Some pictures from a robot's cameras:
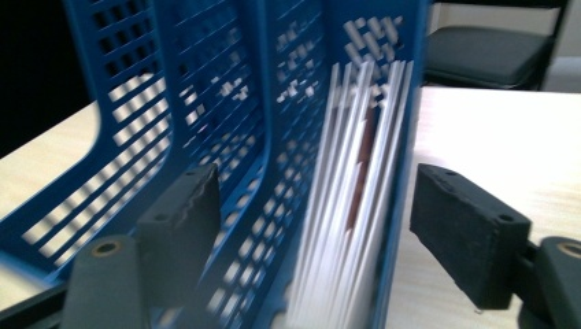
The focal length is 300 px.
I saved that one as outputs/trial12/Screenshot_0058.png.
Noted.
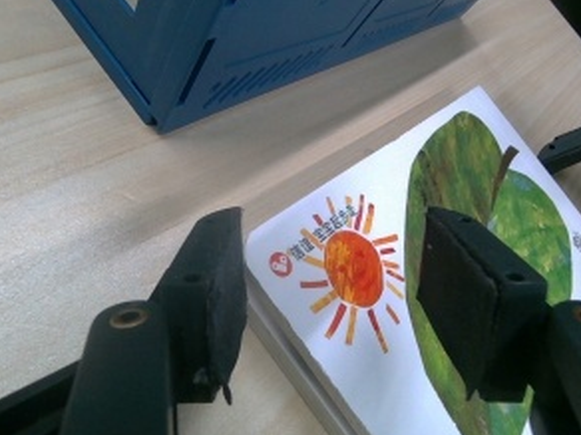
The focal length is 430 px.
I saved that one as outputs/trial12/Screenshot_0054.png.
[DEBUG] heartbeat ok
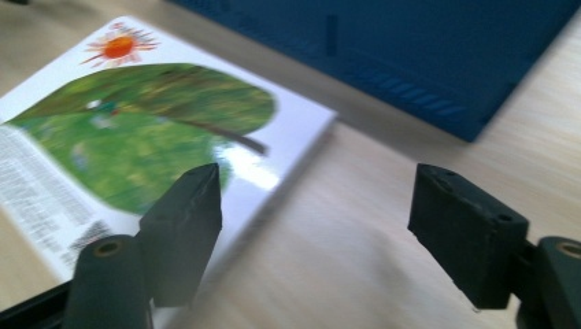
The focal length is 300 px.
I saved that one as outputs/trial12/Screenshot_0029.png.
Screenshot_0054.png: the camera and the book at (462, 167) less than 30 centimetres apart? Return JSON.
{"result": true}
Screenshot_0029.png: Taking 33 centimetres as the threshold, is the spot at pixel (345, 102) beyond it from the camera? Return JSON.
{"result": false}
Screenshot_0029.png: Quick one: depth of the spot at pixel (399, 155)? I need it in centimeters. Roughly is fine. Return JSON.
{"result_cm": 15}
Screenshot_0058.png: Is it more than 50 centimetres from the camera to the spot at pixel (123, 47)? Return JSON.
{"result": false}
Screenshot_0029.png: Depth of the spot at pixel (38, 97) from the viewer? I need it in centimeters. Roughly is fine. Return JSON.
{"result_cm": 19}
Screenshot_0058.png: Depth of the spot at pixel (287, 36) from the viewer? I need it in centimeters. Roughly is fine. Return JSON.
{"result_cm": 20}
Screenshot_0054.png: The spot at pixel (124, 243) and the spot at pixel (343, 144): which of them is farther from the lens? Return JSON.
{"result": "spot at pixel (343, 144)"}
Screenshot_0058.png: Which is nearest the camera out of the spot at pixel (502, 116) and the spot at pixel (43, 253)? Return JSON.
{"result": "spot at pixel (43, 253)"}
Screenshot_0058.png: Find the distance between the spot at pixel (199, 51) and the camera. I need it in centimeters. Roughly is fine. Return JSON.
{"result_cm": 24}
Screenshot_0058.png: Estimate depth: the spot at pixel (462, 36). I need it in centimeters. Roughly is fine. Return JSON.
{"result_cm": 108}
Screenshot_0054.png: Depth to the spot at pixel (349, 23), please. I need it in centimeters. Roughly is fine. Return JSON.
{"result_cm": 15}
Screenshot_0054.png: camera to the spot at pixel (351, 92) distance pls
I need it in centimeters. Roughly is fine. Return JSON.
{"result_cm": 19}
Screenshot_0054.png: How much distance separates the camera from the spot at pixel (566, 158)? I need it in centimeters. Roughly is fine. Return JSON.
{"result_cm": 24}
